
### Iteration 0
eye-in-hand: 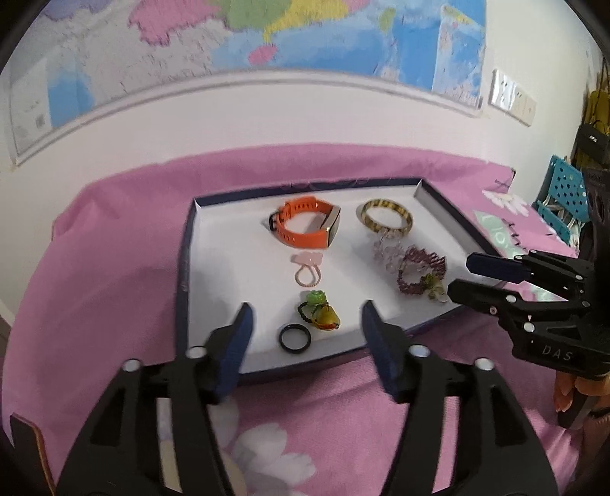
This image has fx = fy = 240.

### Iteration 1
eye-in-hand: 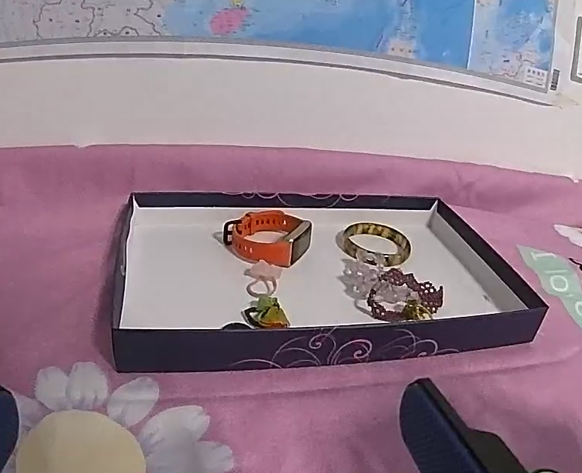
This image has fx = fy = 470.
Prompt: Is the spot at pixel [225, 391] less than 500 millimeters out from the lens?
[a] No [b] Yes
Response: b

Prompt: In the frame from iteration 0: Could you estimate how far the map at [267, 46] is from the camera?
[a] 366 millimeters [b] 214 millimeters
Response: b

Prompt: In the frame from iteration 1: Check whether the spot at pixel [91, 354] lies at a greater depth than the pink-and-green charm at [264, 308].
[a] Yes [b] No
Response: b

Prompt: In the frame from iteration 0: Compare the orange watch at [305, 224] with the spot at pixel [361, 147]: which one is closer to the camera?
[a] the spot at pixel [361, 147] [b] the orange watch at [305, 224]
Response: b

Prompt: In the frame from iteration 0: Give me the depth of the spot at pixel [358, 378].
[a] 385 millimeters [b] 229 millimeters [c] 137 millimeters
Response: c

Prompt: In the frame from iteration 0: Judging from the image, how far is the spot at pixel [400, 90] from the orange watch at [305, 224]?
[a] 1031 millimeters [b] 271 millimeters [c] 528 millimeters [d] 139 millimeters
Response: b

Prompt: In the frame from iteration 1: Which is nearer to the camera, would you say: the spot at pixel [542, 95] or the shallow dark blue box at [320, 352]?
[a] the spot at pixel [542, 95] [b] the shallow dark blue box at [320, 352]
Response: b

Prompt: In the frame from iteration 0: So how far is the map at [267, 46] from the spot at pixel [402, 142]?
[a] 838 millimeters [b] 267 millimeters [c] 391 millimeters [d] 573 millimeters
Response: b

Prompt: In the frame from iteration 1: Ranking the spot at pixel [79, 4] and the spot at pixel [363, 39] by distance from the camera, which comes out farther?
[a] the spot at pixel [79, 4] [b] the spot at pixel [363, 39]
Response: b

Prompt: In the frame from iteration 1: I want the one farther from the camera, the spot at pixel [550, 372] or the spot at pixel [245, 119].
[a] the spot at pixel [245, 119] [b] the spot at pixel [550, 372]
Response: a

